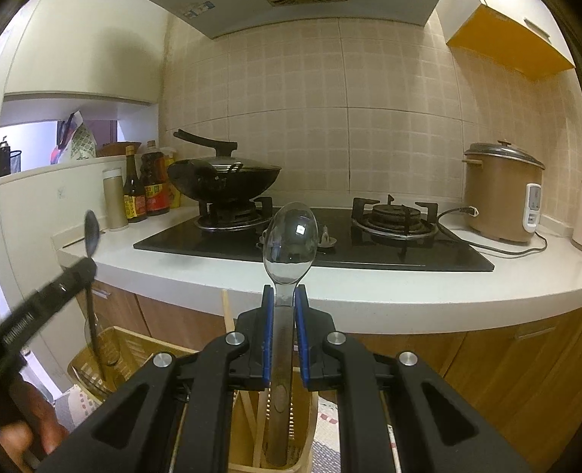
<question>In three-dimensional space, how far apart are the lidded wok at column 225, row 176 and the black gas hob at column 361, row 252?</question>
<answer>Somewhere around 30.7 cm.</answer>
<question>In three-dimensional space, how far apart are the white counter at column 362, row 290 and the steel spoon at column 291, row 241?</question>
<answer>Somewhere around 18.8 cm.</answer>
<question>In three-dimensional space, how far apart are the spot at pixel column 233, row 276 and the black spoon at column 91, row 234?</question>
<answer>Somewhere around 21.3 cm.</answer>
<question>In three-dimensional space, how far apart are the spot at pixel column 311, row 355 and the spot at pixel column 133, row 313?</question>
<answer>Somewhere around 49.9 cm.</answer>
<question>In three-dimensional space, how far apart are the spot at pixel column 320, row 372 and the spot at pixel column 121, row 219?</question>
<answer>Somewhere around 77.1 cm.</answer>
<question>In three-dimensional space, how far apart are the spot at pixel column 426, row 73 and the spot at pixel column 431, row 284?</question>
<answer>Somewhere around 78.9 cm.</answer>
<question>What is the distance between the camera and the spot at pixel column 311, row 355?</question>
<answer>Approximately 7.4 cm.</answer>
